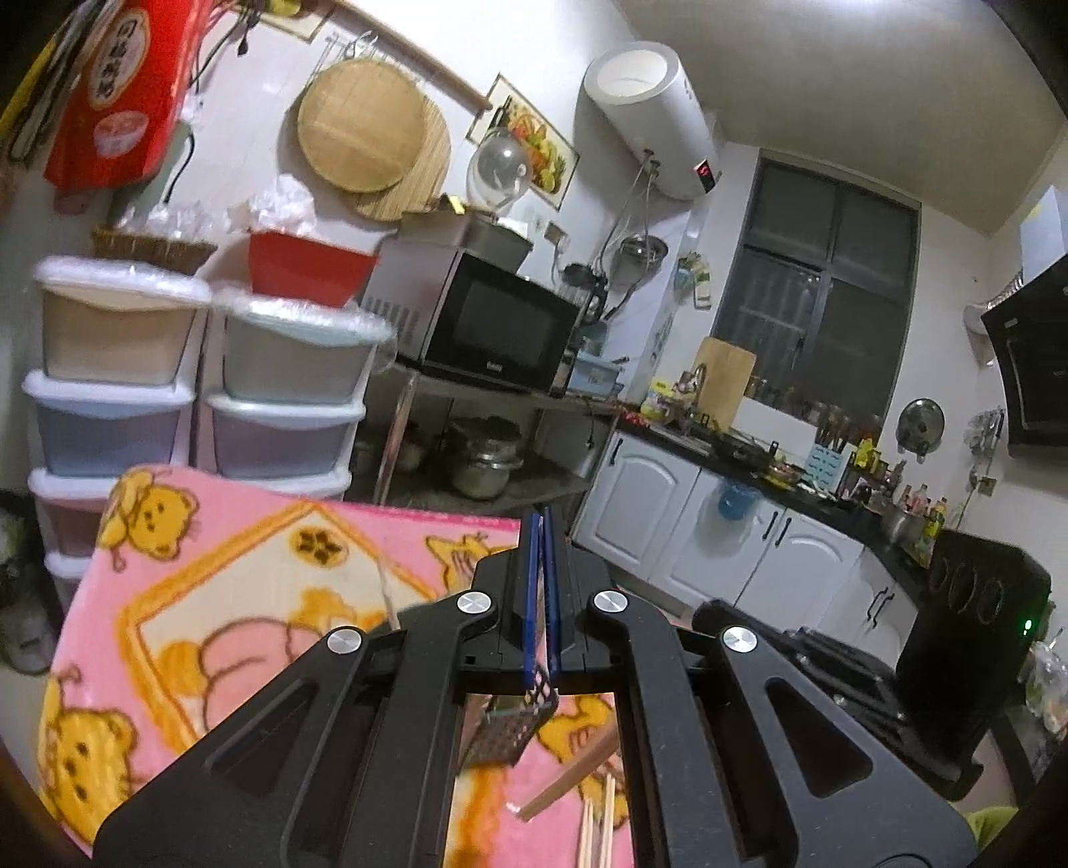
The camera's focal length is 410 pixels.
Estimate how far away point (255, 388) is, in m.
0.589
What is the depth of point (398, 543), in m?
0.614
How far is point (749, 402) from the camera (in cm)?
201.8
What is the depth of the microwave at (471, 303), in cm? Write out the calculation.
Actual size ≈ 26.3 cm
Edges: (444, 372), (488, 262)
Apparent size = √((488 - 444)² + (372 - 262)²) = 118 px
Depth = focal length × actual size / apparent size = 410 × 26.3 / 118 = 91.4 cm
